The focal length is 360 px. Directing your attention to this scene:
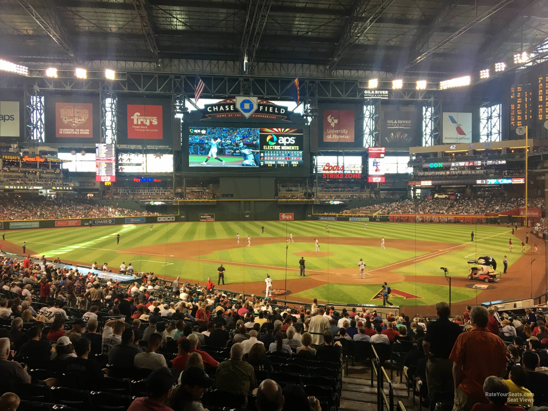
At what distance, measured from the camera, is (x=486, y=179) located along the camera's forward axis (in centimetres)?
6500

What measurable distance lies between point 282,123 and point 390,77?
22.7m

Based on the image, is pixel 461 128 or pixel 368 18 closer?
pixel 368 18

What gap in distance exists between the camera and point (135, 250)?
35.9 m

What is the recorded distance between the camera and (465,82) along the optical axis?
208 feet

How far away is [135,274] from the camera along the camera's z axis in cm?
2417

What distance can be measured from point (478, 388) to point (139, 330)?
20.2 feet

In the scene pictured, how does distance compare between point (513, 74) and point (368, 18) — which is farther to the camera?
point (513, 74)

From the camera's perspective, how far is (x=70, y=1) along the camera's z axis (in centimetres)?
4653

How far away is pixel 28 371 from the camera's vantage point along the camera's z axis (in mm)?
5785

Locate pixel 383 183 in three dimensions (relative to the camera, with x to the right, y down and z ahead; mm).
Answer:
(23480, -4608, 77438)

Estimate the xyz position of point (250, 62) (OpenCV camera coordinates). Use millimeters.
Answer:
(-3865, -23818, 60469)

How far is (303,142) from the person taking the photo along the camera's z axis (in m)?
68.7

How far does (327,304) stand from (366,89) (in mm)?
55930

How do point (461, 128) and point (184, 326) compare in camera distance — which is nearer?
point (184, 326)

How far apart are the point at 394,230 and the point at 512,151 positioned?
32.6 metres

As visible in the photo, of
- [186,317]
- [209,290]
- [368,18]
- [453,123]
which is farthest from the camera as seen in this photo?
[453,123]

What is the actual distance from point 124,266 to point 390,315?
19.4m

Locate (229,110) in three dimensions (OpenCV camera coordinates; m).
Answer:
(-7.84, -16.80, 64.38)

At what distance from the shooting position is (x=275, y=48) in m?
62.4

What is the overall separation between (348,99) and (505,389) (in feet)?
241

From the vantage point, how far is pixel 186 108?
2589 inches

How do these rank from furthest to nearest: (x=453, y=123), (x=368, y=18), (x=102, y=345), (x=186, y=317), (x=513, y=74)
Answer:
(x=453, y=123) > (x=513, y=74) > (x=368, y=18) > (x=186, y=317) > (x=102, y=345)
